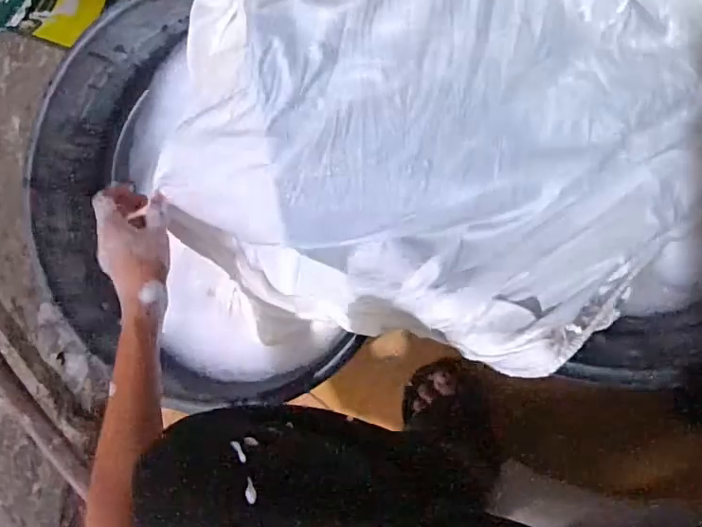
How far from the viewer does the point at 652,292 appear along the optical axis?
524 millimetres

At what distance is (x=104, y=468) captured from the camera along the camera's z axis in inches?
15.54

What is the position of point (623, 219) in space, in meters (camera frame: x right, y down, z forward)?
(0.244, -0.039, 0.481)

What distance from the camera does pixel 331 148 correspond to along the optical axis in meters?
0.466

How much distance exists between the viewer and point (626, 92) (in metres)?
0.483

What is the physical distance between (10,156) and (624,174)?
983mm

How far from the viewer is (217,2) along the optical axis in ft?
1.849

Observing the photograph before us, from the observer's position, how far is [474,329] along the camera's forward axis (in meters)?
0.469

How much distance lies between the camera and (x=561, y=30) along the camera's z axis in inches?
18.61

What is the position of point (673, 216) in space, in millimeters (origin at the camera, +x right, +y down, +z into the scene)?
(302, -43, 487)

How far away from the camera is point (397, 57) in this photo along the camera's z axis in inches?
18.13

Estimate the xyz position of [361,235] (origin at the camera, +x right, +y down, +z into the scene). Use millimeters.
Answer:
(8, -22, 477)

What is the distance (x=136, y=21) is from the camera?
642mm
